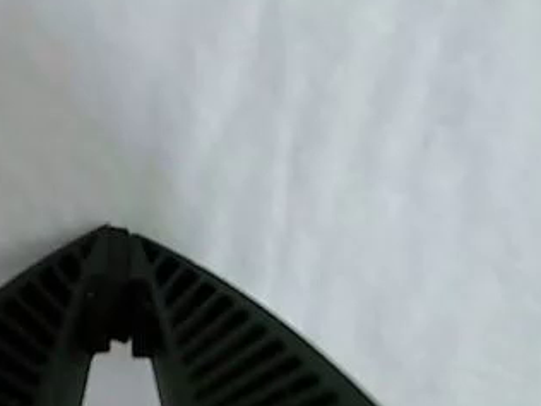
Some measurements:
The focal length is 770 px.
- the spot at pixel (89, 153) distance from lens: 0.14 m
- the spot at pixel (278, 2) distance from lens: 0.15 m
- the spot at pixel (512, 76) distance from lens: 0.16 m
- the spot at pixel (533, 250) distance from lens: 0.17 m
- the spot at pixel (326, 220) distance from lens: 0.16 m
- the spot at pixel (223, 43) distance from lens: 0.15 m
